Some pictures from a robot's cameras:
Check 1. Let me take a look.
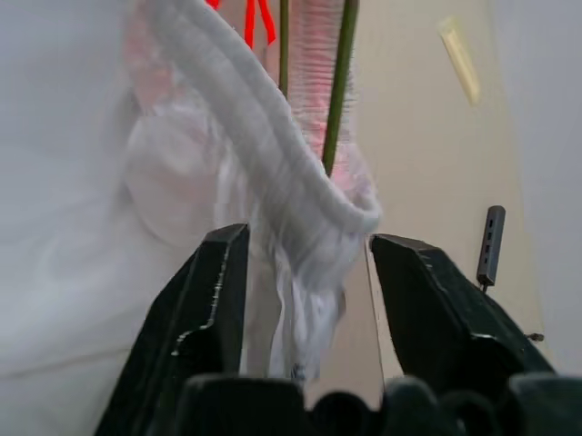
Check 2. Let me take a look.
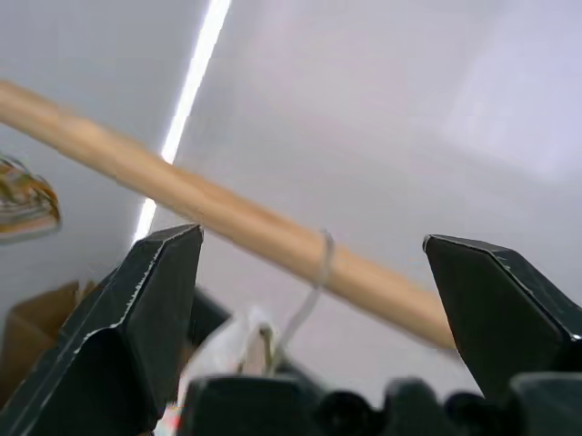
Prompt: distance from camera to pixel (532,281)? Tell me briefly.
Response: Looks like 6.9 centimeters.

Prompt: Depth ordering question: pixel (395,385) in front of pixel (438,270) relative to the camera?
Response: yes

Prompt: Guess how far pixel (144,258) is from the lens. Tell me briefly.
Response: About 7.2 centimeters from the camera.

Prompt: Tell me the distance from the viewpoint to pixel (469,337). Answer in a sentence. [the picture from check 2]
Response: It's about 8.3 centimeters away.

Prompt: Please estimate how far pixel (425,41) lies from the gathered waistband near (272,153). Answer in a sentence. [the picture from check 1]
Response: I get 44.0 centimeters.

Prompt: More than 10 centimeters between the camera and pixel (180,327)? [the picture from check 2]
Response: no

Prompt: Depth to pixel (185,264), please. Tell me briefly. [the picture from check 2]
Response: 8.8 centimeters, roughly.

